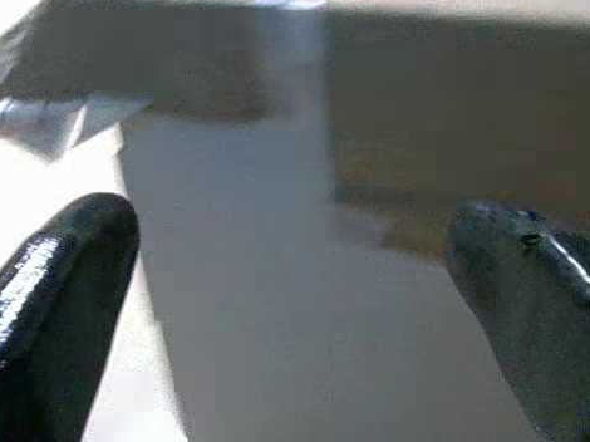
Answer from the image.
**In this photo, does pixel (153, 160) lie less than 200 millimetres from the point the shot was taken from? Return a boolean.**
False

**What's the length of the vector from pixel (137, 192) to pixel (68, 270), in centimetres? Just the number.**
42.3

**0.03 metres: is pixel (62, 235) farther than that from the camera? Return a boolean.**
True

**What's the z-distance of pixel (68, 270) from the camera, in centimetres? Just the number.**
6.8

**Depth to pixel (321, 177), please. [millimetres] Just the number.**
375

